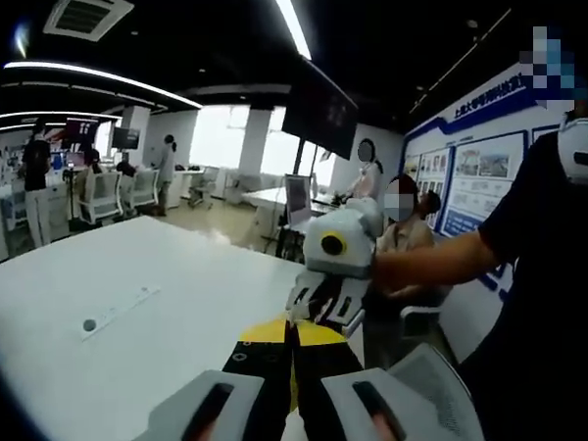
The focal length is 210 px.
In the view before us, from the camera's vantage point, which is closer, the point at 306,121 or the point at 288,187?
the point at 306,121

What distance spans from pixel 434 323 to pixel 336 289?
1145mm

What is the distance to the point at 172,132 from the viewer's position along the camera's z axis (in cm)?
510.4

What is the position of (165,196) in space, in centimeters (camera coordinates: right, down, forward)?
(-233.6, -44.5, 323.7)

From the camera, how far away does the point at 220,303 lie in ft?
1.655

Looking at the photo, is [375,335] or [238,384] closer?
[238,384]

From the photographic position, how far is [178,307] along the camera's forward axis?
440mm

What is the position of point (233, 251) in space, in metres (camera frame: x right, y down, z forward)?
(-0.253, 0.129, 0.840)

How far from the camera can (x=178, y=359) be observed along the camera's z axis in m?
0.293

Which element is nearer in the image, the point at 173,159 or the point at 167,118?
the point at 173,159

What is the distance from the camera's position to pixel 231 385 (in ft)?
0.150

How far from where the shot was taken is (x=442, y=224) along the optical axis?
1981 mm

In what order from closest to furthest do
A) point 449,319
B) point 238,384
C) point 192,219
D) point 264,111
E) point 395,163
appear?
point 238,384, point 449,319, point 192,219, point 395,163, point 264,111

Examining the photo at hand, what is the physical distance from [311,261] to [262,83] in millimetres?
4448

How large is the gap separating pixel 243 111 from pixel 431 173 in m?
4.601

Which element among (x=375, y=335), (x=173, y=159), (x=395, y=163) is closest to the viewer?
(x=375, y=335)

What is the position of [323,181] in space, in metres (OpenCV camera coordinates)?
(0.683, -0.885, 4.666)

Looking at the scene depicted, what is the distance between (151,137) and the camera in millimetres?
5217

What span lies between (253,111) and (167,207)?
10.442ft

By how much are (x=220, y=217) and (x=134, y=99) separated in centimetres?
457.9

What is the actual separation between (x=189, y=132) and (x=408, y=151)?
5636 mm

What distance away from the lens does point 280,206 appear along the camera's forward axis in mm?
2174

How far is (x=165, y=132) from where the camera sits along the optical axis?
513.4cm
